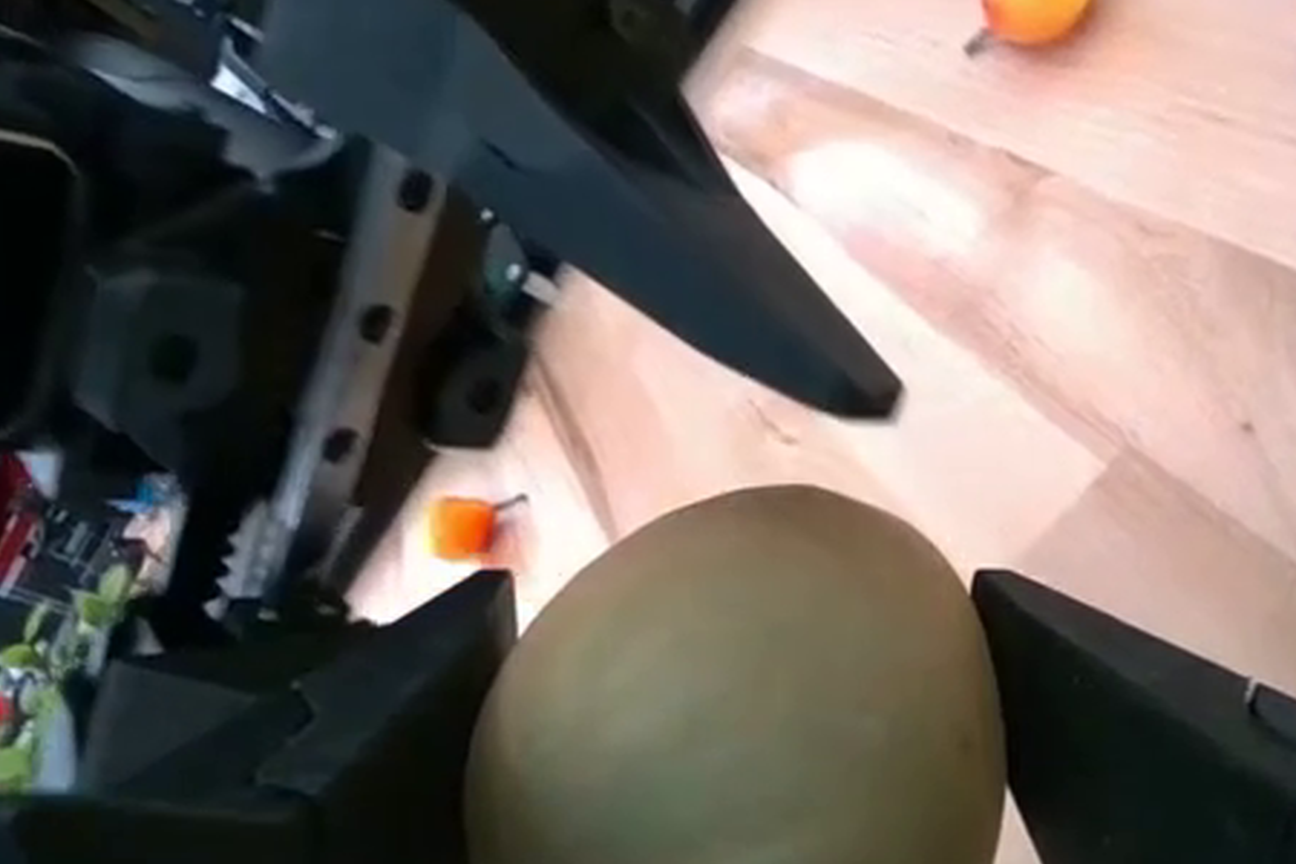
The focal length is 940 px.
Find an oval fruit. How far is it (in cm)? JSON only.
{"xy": [741, 756], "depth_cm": 7.5}
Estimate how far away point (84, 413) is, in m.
0.136
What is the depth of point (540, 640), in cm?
8.6
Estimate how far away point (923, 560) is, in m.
0.092
